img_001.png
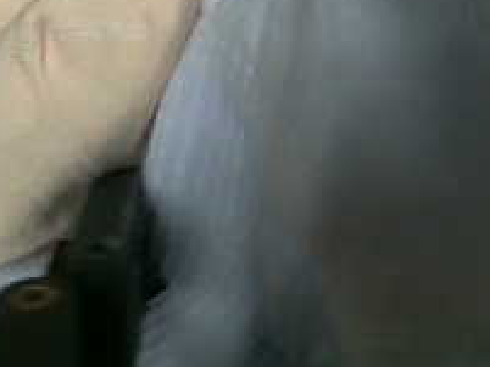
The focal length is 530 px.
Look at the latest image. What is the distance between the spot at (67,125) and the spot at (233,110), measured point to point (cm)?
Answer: 3.3 centimetres.
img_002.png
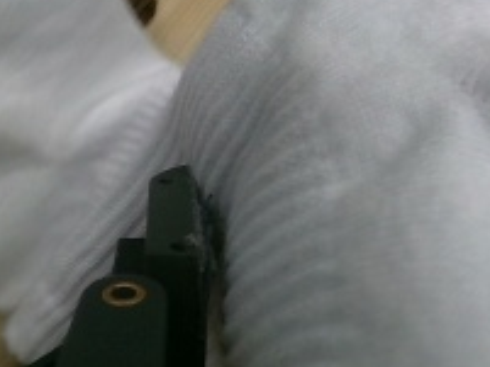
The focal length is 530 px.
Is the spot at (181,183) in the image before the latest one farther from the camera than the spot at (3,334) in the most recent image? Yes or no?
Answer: No.
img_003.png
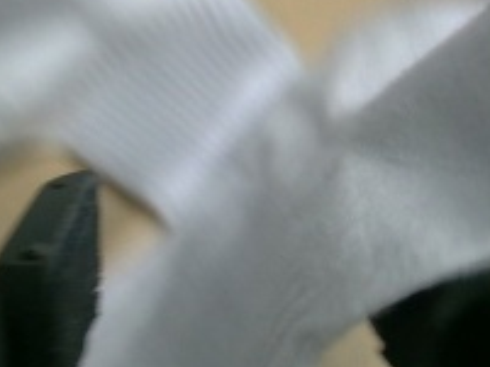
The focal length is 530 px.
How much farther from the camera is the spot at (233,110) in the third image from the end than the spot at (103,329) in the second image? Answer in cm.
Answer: 4.0 centimetres.
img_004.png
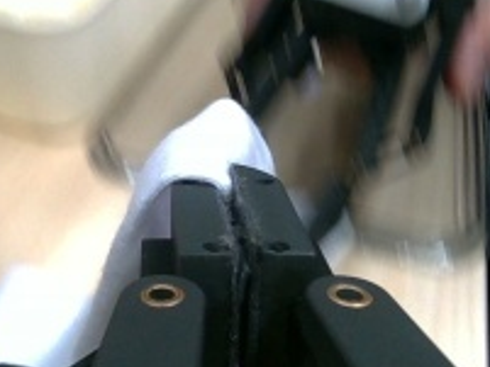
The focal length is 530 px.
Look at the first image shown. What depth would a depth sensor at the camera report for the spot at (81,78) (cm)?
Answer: 10.2 centimetres.
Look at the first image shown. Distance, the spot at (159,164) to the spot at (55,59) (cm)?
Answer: 2.9 centimetres.
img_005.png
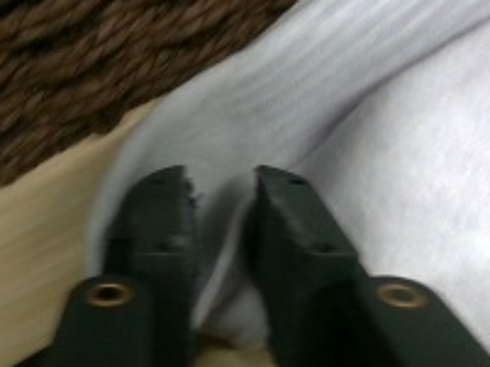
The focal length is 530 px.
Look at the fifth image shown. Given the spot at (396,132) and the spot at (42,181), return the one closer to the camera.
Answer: The spot at (396,132).
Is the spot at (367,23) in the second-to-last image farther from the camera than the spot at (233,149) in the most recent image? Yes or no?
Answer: Yes.
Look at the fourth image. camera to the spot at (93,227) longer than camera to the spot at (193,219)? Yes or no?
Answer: Yes.
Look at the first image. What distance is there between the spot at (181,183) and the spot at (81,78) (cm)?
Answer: 2.9 centimetres.
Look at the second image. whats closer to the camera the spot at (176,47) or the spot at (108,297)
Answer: The spot at (108,297).
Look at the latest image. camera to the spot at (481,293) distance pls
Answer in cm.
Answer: 10.2 centimetres.
